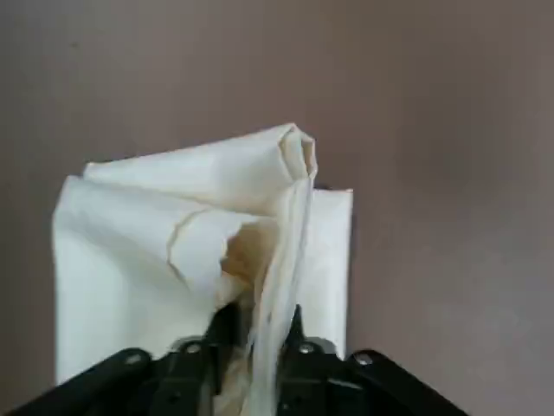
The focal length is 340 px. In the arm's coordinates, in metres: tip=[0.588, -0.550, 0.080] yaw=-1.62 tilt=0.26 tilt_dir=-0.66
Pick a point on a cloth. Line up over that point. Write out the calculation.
Cloth: at (166, 236)
Going straight down, the gripper lands at: (260, 321)
Offset right in the image ≈ -0.043 m
Offset up in the image ≈ 0.040 m
Image right, in the arm's axes = (cos(yaw), sin(yaw)) = (cos(-1.62), sin(-1.62)) = (-0.049, -0.999)
Image up, in the arm's axes = (-sin(yaw), cos(yaw)) = (0.999, -0.049)
Move = offset right × image right + offset up × image up = -0.043 × (-0.049, -0.999) + 0.040 × (0.999, -0.049) = (0.042, 0.041) m
Target = tip + move = (0.588, -0.550) + (0.042, 0.041) = (0.630, -0.509) m
Length of the move = √(0.042² + 0.041²) = 0.059 m
Lined up before moving (within 0.02 m)? 0.059 ≥ 0.02, so no
